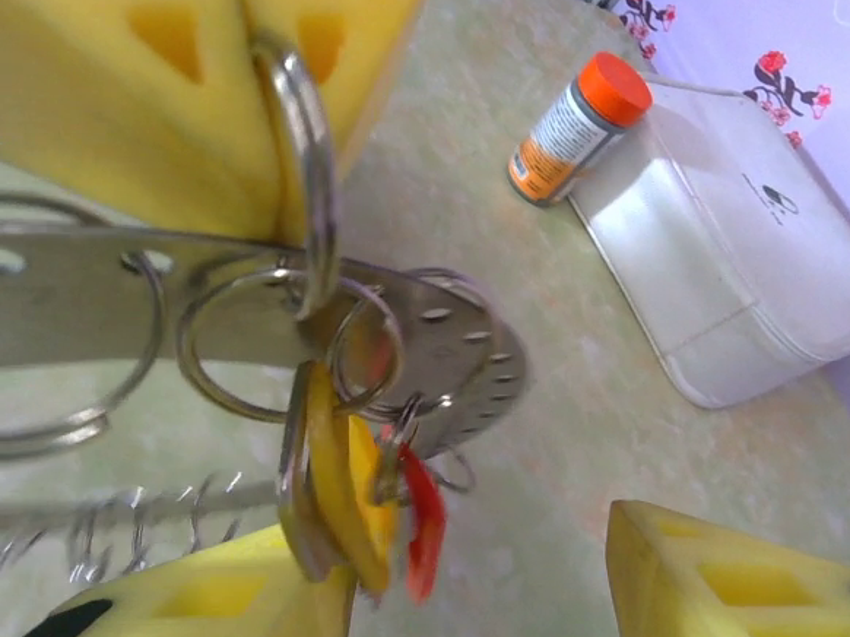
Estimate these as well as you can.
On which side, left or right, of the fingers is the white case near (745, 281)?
Right.
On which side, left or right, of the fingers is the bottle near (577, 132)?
Right.
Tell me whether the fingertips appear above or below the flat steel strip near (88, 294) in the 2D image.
Below.
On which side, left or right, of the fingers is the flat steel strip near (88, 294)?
Left.
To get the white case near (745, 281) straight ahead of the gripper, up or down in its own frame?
Down.
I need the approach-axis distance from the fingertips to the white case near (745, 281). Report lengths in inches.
10.9 in.
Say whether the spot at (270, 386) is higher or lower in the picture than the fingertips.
Higher.
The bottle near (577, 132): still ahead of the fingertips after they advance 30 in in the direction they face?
Nope.
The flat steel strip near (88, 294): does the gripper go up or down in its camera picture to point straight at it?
Up.
